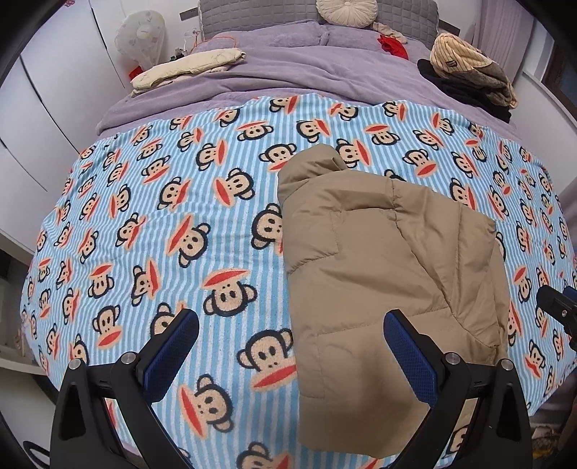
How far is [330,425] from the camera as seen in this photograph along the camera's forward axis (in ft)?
0.480

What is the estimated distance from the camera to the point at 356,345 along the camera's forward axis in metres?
0.165

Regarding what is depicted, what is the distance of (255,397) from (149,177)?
468mm

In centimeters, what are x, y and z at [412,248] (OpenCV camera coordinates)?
(11.9, 0.1, 19.7)

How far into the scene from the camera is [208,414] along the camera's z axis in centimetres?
21.0

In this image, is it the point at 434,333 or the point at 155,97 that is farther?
the point at 155,97

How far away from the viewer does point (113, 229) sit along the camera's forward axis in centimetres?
35.3

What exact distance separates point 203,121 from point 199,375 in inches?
22.00

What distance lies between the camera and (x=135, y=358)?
62mm

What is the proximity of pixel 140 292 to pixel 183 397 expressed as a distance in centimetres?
18.2

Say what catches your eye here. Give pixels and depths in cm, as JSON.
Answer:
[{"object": "blanket", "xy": [151, 231], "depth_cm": 34.4}]

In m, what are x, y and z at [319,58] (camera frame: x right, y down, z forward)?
(0.106, -0.694, 0.601)

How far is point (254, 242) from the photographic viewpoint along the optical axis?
0.332 m

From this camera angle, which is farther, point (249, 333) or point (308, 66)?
point (308, 66)

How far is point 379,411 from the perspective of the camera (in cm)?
13.9

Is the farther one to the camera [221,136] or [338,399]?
[221,136]

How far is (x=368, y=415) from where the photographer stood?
14.0cm

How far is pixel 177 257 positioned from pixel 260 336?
183 mm
